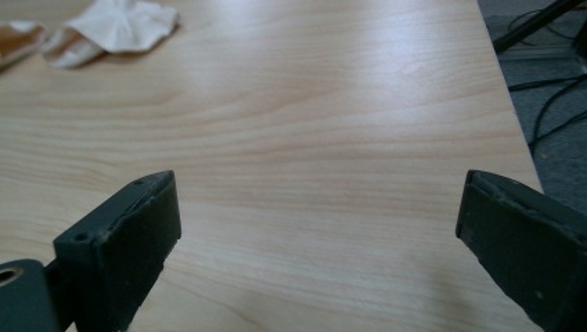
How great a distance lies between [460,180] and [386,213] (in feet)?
0.119

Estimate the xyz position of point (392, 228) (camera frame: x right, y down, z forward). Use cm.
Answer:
(4.0, 2.6, 12.2)

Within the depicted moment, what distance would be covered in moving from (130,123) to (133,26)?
0.492 feet

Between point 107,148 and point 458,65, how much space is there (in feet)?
0.710

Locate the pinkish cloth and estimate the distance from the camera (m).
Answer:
[17,38], 0.288 m

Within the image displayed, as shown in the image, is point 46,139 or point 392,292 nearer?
point 392,292

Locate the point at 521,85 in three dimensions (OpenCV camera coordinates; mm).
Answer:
(616, -218, 805)

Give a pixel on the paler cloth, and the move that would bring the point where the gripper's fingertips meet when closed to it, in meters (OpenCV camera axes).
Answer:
[121, 26], offset (-0.174, -0.140, 0.175)

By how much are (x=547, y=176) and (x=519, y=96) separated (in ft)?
0.825

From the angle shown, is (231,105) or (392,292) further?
(231,105)

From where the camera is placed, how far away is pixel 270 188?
14.3 cm

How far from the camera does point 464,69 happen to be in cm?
17.5

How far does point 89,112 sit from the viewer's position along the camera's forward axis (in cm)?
20.6

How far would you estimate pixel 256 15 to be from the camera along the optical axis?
0.259m

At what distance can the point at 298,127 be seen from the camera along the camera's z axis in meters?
0.166

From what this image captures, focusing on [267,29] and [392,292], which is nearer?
[392,292]

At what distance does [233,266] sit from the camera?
122 mm

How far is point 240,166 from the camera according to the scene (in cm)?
15.5

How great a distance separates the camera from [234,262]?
0.404ft
